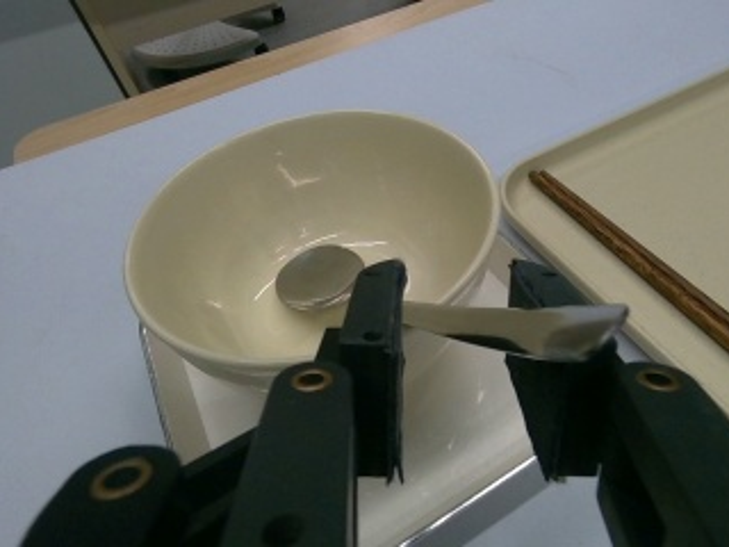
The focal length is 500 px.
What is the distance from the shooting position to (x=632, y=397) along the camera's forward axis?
64mm

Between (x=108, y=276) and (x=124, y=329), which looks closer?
(x=124, y=329)

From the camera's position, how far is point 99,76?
4.027ft

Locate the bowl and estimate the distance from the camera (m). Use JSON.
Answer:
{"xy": [310, 229], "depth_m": 0.220}

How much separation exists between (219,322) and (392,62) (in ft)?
0.869

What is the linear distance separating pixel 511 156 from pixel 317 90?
0.158 meters

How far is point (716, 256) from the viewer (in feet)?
0.668

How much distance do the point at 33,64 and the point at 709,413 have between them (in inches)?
56.01

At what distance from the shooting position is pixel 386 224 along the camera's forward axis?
216 millimetres

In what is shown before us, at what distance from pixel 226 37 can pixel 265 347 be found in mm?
1758

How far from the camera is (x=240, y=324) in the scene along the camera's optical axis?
0.651 feet

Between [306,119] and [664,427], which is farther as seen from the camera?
[306,119]

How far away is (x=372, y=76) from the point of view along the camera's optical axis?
36.2 cm

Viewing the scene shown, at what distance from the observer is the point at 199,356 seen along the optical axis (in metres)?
0.132

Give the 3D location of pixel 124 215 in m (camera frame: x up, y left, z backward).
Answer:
(0.033, 0.136, -0.293)

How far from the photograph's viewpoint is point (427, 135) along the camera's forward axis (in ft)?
0.614

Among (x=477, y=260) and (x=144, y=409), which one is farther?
(x=144, y=409)

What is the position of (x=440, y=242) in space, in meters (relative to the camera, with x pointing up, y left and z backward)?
(0.012, -0.031, -0.195)

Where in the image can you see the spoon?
(459, 315)
